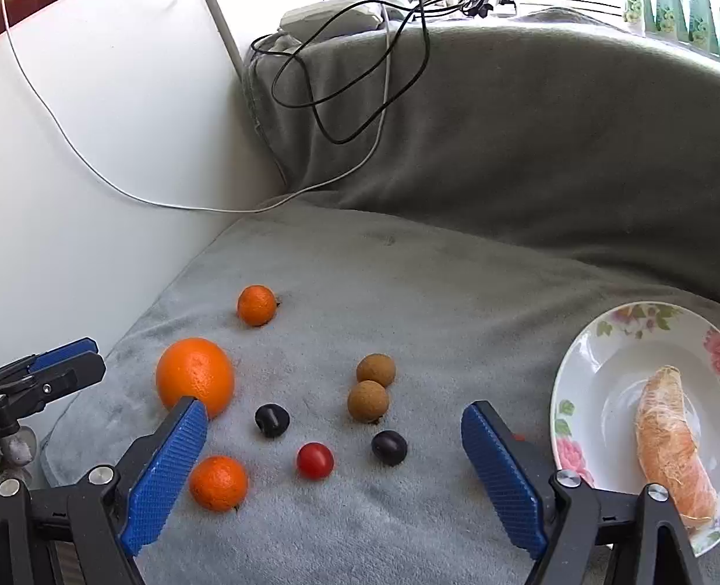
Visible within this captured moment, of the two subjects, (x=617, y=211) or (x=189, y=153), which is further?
(x=189, y=153)

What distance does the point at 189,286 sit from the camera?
387 mm

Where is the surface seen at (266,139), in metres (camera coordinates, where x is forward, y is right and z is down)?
(0.429, -0.119, -0.202)

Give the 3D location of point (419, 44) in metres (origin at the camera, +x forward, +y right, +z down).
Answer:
(0.255, 0.056, -0.215)

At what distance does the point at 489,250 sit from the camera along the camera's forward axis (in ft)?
1.025

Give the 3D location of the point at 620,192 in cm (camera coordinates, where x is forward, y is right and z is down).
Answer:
(23.6, 22.2, -8.6)

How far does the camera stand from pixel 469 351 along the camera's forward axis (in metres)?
0.248

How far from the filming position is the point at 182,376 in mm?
228

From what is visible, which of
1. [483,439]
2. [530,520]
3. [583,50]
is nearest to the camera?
[530,520]

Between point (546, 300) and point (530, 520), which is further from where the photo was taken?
point (546, 300)

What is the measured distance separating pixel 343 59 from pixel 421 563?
0.412 meters

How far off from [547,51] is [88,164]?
43.2cm

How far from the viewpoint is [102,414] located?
0.278 m

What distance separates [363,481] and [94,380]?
0.172m

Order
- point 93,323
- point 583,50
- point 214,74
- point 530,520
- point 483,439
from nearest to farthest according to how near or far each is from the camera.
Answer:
point 530,520, point 483,439, point 583,50, point 93,323, point 214,74

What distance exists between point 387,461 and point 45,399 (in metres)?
0.202

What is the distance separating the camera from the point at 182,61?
32.2 cm

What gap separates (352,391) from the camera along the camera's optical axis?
0.226m

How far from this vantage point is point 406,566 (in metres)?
0.154

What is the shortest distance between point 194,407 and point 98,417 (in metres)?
0.289

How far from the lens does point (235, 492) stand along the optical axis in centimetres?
19.2

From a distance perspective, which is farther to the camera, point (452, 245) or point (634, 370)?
point (452, 245)

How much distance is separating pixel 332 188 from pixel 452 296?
0.244 metres
